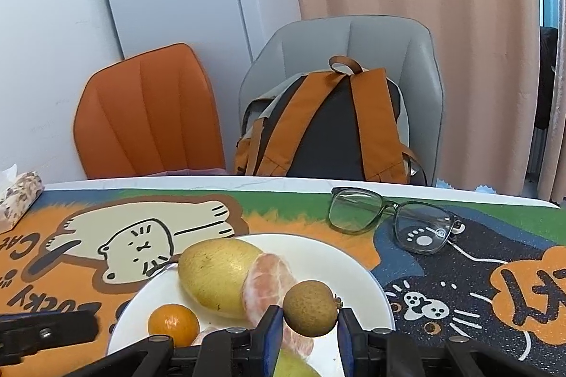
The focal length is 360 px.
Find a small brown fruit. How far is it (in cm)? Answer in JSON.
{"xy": [310, 307], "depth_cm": 13.1}
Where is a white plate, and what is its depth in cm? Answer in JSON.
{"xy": [313, 260], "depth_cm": 27.7}
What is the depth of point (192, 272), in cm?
25.2
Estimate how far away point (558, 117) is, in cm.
113.8
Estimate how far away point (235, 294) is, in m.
0.24
